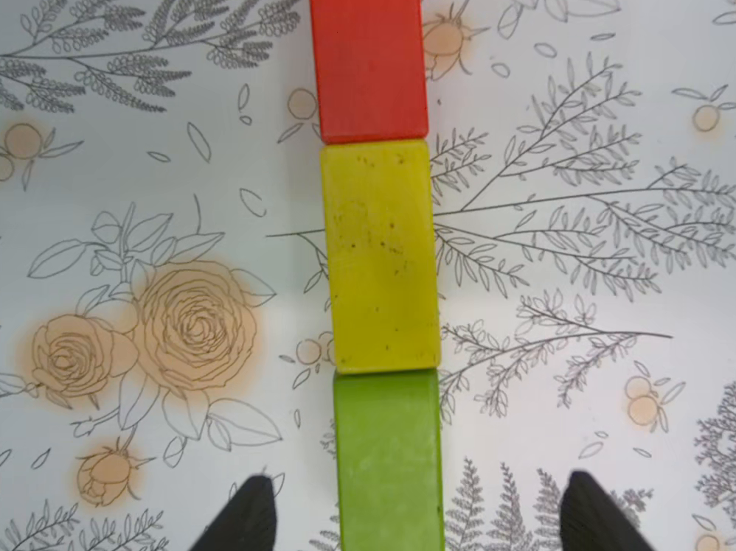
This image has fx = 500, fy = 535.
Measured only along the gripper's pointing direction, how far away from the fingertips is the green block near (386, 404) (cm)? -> Approximately 3.9 centimetres.
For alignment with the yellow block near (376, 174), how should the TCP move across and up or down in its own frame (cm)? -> 0.9 centimetres left; 3.7 centimetres up.
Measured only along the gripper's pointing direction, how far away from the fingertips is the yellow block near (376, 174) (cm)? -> Approximately 6.2 centimetres.
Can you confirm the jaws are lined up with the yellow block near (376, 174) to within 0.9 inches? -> No.
